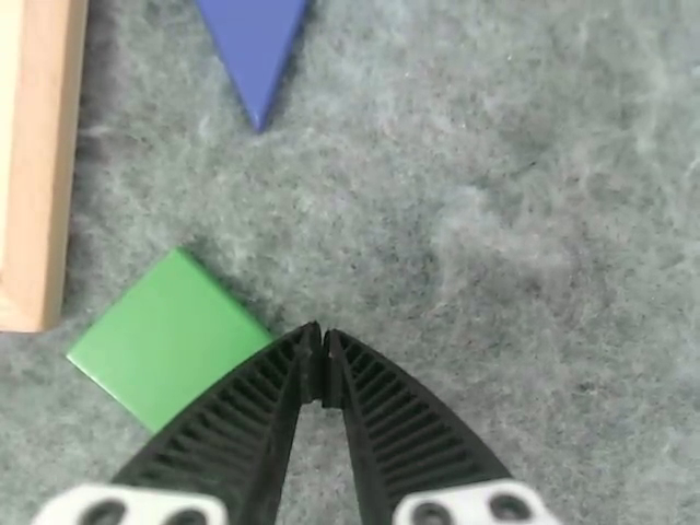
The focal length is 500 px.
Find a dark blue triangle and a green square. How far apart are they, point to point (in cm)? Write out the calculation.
Dark blue triangle: at (254, 37), depth ≈ 11.6 cm
Green square: at (165, 340), depth ≈ 11.4 cm
Offset in the image plane ≈ 7.3 cm
Depth offset = 11.6 - 11.4 = 0.2 cm
Total distance = √(offset in the image plane² + depth offset²) = √(7.3² + 0.2²) = 7.3 cm
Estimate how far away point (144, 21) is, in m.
0.120
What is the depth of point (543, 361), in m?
0.137
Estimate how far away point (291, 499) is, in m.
0.131
